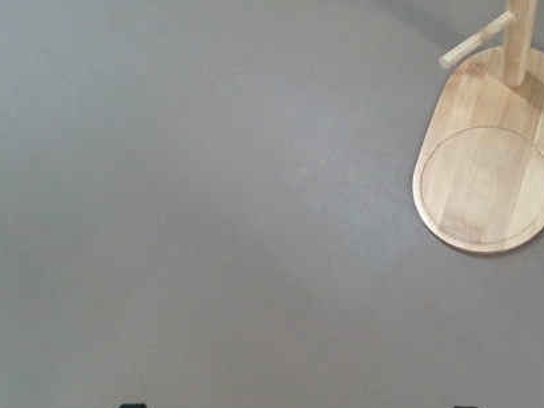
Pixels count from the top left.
Out of the surface at x=428, y=32 and the surface at x=11, y=240, closest to the camera is the surface at x=428, y=32.
Relative to the camera, the surface at x=323, y=218 sits at a depth of 0.539 m.
Along the camera's viewing axis, the surface at x=319, y=104 is 0.582 m out.
When the surface at x=514, y=195 and the surface at x=274, y=10 are compared by distance to the camera, the closer is the surface at x=514, y=195.
